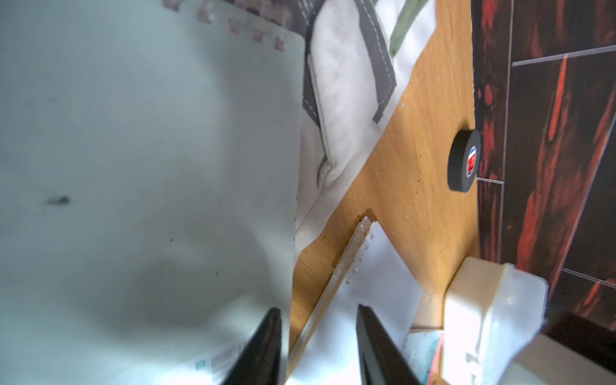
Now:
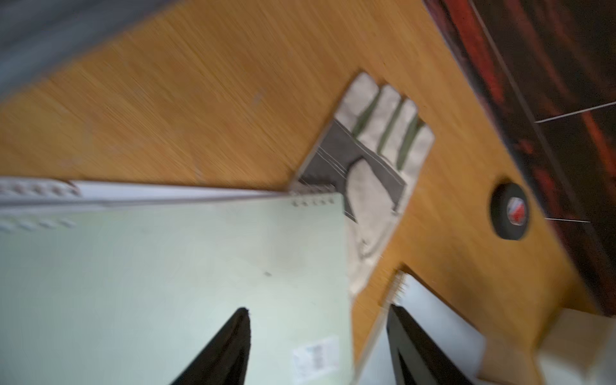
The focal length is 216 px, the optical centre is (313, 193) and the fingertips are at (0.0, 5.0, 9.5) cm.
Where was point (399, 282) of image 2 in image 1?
[364, 233]
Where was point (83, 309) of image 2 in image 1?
out of view
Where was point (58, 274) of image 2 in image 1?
out of view
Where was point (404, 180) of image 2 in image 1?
[394, 75]
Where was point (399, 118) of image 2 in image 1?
out of view
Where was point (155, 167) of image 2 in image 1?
out of view
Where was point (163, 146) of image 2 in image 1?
out of view
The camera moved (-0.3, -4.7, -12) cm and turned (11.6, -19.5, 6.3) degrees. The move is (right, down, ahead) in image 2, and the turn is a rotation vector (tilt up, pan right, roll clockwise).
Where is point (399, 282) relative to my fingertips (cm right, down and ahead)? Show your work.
Same point in image 1: (364, 233)
Lens distortion: small
With the camera's turn undone = (364, 233) rotated by (-11.6, 19.5, -6.3) degrees = (467, 280)
Shift in x = 467 - 399 = 68 px
Pixels from centre = 467 - 313 = 154 px
Depth = (focal length * move right - pixels from centre * move ahead) / shift = (216 * (-0.3) - 154 * (-12)) / 68 = (-64.8 - (-1848)) / 68 = 1783.2 / 68 = 26.2 cm
Right of the camera ≈ 10.4 cm
Down from the camera ≈ 10.1 cm
Offset = (right, down, depth) - fingertips = (10.4, 10.1, 26.2) - (0.0, 5.0, 9.5) = (10.4, 5.1, 16.7) cm
Is that point where the fingertips would close? no
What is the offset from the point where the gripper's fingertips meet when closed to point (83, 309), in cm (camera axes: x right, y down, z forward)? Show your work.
Same point in image 1: out of view, so can't triangulate
Depth by eye ≈ 15.1 cm
Right of the camera ≈ -16.2 cm
Down from the camera ≈ 7.6 cm
Offset = (right, down, depth) - fingertips = (-16.2, 7.6, 15.1) - (0.0, 5.0, 9.5) = (-16.2, 2.6, 5.6) cm
Is that point where the fingertips would close? no
